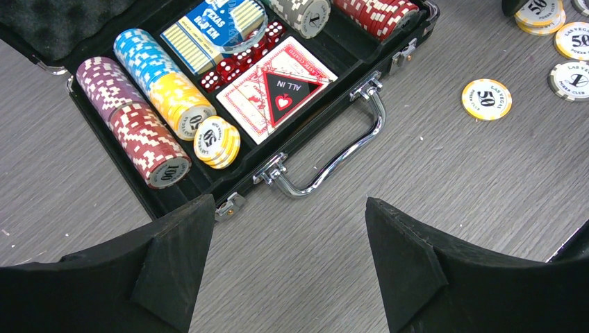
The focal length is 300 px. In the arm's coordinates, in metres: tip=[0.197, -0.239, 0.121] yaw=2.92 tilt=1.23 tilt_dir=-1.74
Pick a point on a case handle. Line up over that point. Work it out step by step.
Case handle: pixel (271, 173)
Where the gripper would land: (307, 233)
Gap right in the image: about -0.025 m
Gap up in the image: about 0.043 m
Image right, in the arm's axes = (cos(yaw), sin(yaw)) = (cos(2.92), sin(2.92)) = (-0.976, 0.220)
Image up, in the arm's axes = (-sin(yaw), cos(yaw)) = (-0.220, -0.976)
Move = gap right * image right + gap up * image up = -0.025 * (-0.976, 0.220) + 0.043 * (-0.220, -0.976) = (0.015, -0.047) m
Target = tip + move = (0.197, -0.239) + (0.015, -0.047) = (0.212, -0.286) m
Distance to move = sqrt(0.015^2 + (-0.047)^2) = 0.049 m
Lined up before moving (within 0.02 m)? 0.049 >= 0.02, so no
